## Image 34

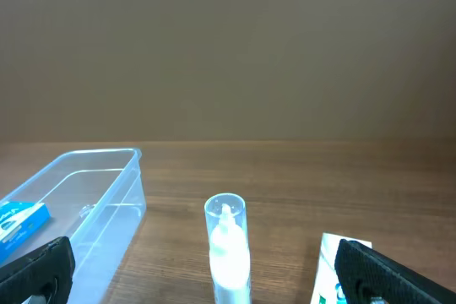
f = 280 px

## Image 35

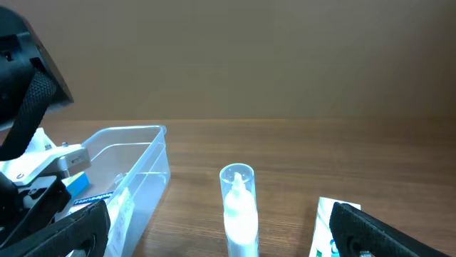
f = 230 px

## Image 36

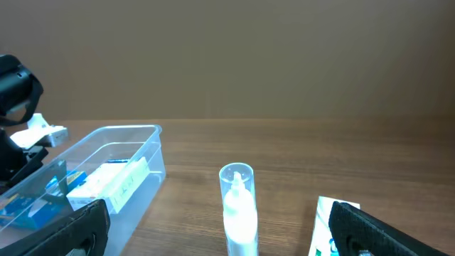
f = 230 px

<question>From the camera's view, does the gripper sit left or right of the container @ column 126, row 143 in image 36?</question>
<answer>Right</answer>
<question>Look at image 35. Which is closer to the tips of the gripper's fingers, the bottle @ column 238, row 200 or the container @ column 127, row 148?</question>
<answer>The bottle</answer>
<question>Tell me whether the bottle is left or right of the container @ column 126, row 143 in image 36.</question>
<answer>Right</answer>
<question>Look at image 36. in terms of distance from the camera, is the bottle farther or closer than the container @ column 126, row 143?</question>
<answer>Closer</answer>
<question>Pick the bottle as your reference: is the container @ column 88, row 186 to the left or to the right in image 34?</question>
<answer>Left</answer>
